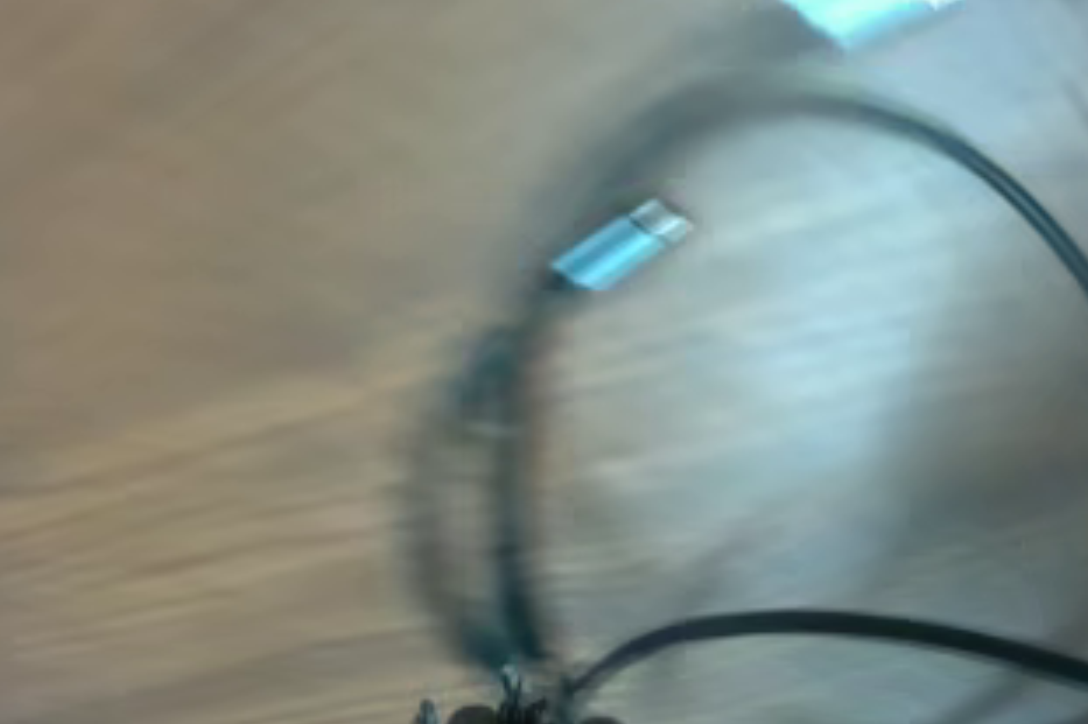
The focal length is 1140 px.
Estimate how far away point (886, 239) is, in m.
0.255
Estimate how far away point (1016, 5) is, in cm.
24.1
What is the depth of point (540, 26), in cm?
27.8
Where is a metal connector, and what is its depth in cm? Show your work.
Location: (638, 236)
Opposite edges: (569, 281), (678, 211)
Apparent size = sqrt((678 - 569)^2 + (281 - 211)^2) = 130 px
Physical size: about 3.2 cm
Distance from the camera = focal length * physical size / apparent size = 1140 * 3.2 / 130 = 28.1 cm
